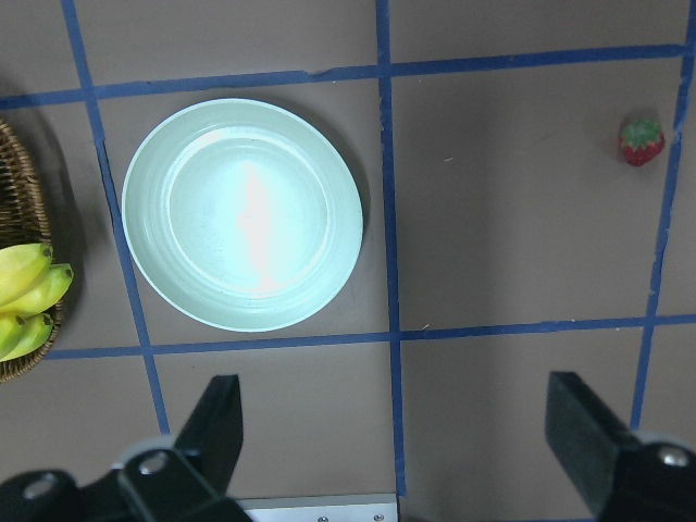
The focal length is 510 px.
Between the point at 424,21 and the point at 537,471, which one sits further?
the point at 537,471

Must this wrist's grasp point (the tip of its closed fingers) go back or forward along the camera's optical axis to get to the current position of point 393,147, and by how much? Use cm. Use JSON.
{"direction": "forward", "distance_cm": 26.1}

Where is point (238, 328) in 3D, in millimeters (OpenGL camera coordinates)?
(-104, -62, -450)

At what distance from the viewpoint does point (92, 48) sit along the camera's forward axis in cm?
39.6

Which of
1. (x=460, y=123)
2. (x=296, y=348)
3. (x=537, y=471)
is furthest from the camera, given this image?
(x=537, y=471)

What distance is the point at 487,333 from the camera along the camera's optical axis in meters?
0.480

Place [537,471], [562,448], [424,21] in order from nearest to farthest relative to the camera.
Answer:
[562,448] → [424,21] → [537,471]

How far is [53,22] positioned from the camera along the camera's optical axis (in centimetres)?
39.0

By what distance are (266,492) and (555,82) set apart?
48.8 centimetres

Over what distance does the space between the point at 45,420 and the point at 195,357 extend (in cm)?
17.9

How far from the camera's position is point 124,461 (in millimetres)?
520

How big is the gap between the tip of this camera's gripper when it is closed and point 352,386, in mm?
353

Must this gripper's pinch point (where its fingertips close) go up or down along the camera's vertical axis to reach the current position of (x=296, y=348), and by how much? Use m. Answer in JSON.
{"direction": "down", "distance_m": 0.046}

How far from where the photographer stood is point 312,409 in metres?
0.510

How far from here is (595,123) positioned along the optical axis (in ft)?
1.354

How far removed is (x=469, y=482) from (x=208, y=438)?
1.626 ft

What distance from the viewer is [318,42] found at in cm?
39.3

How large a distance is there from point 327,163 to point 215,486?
0.322 m

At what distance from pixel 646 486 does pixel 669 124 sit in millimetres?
411

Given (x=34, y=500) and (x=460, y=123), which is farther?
(x=460, y=123)

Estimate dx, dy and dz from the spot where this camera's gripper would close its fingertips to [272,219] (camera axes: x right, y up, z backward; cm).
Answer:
(-8.4, 7.3, -27.6)

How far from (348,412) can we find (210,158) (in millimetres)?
278

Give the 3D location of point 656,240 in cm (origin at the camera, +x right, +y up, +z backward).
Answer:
(26.4, 1.6, -44.8)

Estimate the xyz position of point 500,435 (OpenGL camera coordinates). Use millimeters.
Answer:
(147, -180, -520)

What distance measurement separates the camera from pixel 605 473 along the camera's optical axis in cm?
11.0

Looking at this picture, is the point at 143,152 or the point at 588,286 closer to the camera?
the point at 143,152

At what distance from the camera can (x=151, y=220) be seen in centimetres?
42.8
